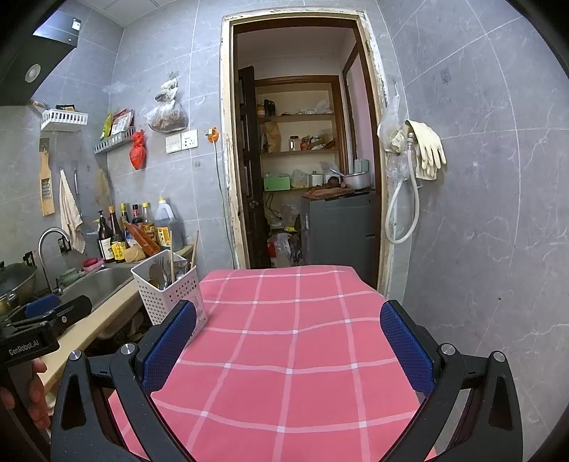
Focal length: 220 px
the surface at x=308, y=237 camera range ... 145.0 cm
the surface at x=376, y=71 distance from lens ... 74.5 cm
farther of the surface at x=400, y=393 and the surface at x=124, y=107 ... the surface at x=124, y=107
the surface at x=400, y=393 to the surface at x=158, y=179 straight line ... 118.2 cm
line length the surface at x=308, y=237 to the surface at x=376, y=71 ... 109.1 cm
estimated depth of the surface at x=373, y=105 ... 85.6 cm
the surface at x=158, y=179 distance from viewpoint ... 92.6 cm
